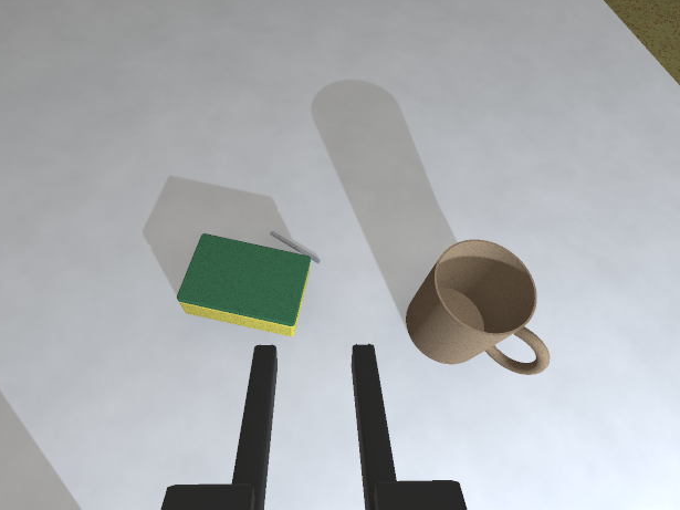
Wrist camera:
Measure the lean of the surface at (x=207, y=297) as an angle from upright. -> 90 deg.
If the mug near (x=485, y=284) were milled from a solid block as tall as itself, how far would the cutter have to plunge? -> 95 millimeters.
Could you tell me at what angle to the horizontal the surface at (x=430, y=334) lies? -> 89 deg.
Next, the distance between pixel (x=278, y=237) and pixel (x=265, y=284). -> 77 millimeters.
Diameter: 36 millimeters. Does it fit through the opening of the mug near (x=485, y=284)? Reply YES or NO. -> YES.
